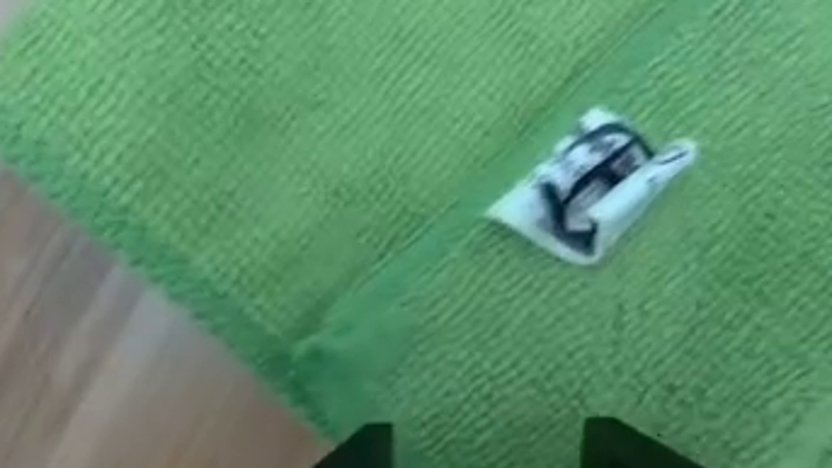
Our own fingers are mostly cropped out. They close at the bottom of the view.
> Does the white label at (585, 183) lie left or right of the jaws?
I'm going with right.
> Tell me the distance from the viewpoint to the white label at (585, 183).
Looks like 11cm.
